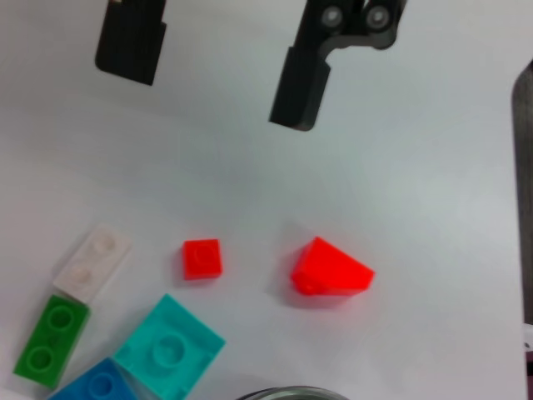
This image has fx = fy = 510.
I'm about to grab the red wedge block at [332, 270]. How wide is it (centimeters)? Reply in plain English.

The breadth of the red wedge block at [332, 270] is about 3.1 cm.

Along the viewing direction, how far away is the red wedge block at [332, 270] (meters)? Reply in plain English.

Seen from the camera, the red wedge block at [332, 270] lies at a depth of 0.229 m.

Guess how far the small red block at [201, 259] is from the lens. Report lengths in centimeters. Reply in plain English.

From the viewpoint of this photo, the small red block at [201, 259] is 22.2 cm away.

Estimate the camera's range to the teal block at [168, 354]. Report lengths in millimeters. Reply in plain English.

Looking through the camera, the teal block at [168, 354] is about 205 mm away.

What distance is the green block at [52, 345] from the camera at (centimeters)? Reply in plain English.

In camera coordinates, the green block at [52, 345] has a depth of 19.7 cm.

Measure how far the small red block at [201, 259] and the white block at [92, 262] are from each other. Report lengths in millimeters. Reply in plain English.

The Euclidean distance from the small red block at [201, 259] to the white block at [92, 262] measures 45 mm.

